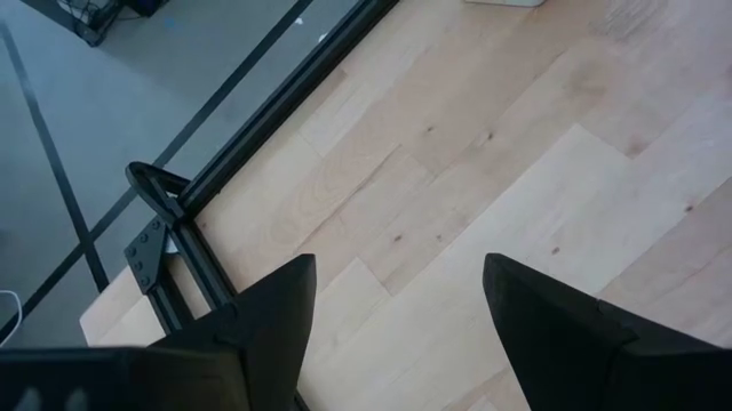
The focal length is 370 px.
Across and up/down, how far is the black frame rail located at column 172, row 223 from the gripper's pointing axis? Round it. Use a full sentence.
The sideways and vertical offset from the gripper's axis to the black frame rail located at column 172, row 223 is 21cm left and 8cm down.

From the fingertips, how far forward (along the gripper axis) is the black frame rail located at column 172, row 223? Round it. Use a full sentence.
The black frame rail located at column 172, row 223 lies ahead of the gripper tips, along the gripper axis, by 24cm.

